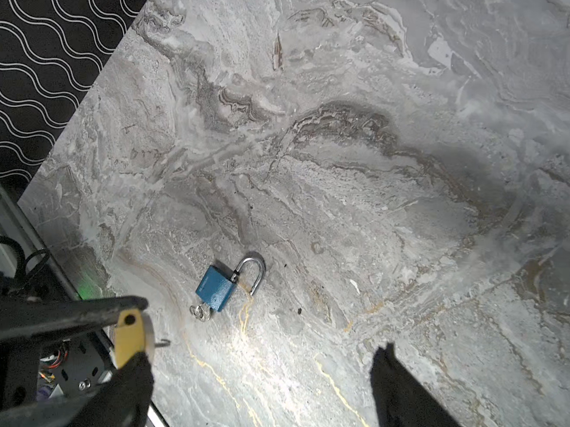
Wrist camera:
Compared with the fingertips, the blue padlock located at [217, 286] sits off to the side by 4.6 centimeters left.
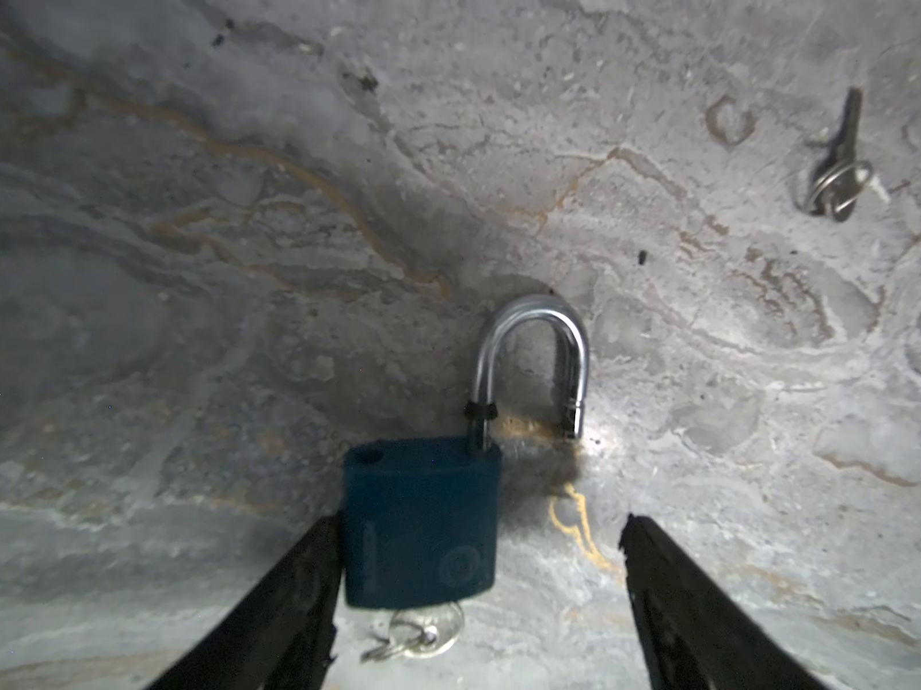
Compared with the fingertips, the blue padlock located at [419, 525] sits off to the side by 1.5 centimeters left.
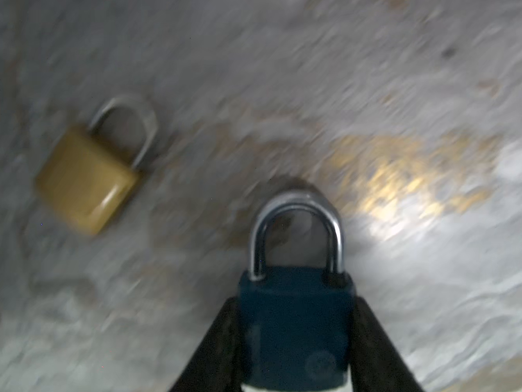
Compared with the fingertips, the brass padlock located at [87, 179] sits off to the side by 6.2 centimeters left.
